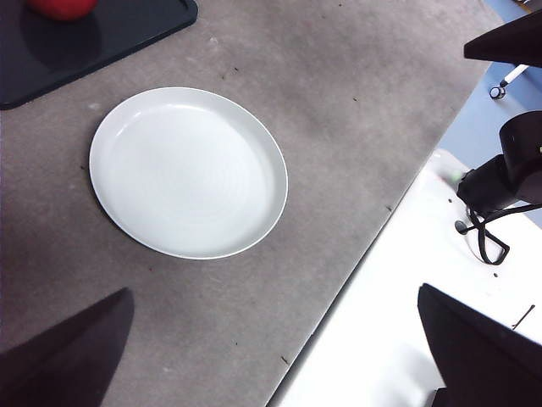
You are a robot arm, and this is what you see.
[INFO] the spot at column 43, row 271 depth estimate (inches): 11.8
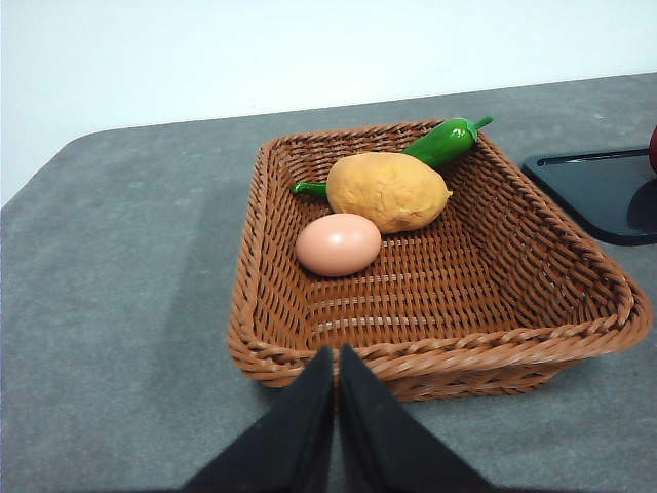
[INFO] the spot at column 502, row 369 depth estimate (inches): 8.8
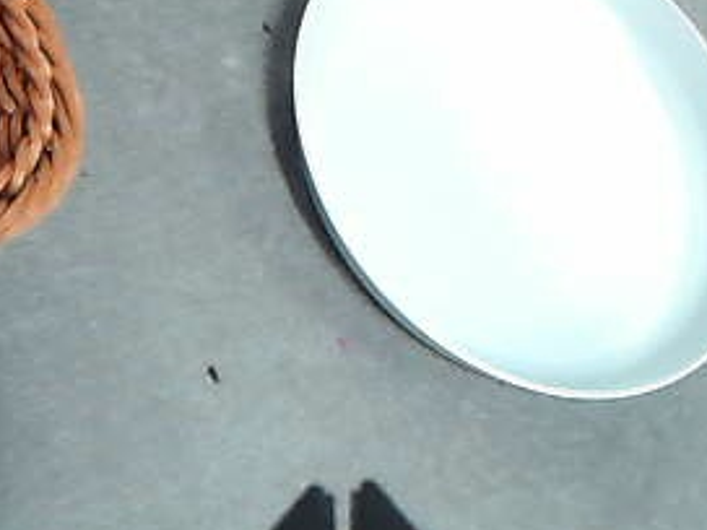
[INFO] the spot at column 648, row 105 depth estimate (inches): 17.8
